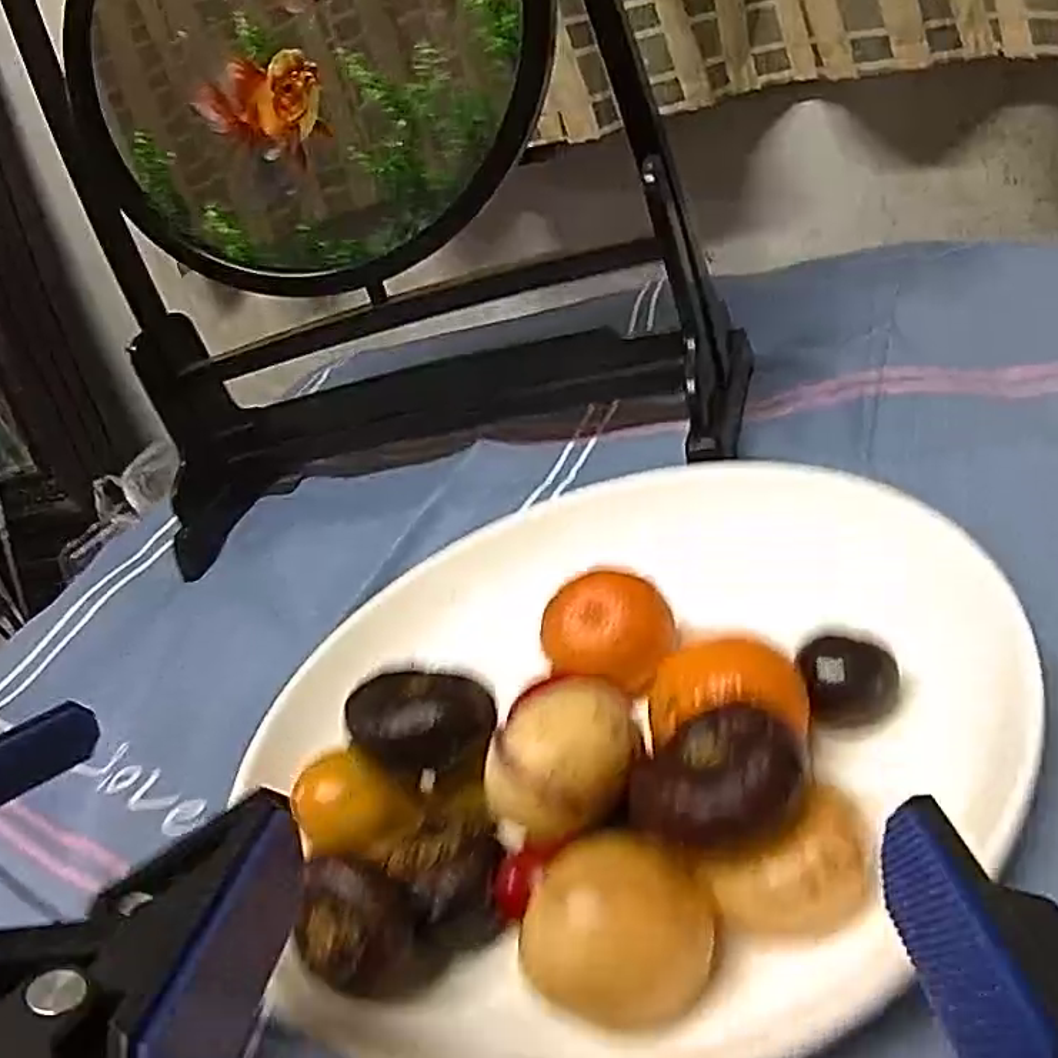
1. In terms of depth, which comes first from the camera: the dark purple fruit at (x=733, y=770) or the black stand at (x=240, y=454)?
dark purple fruit
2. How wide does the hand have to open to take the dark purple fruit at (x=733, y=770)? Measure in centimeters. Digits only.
4.0
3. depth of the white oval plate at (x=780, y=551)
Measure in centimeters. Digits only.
31.4
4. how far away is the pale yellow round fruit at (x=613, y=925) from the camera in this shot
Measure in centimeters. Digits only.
17.8
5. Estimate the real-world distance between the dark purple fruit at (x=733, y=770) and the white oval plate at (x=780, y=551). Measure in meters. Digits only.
0.139
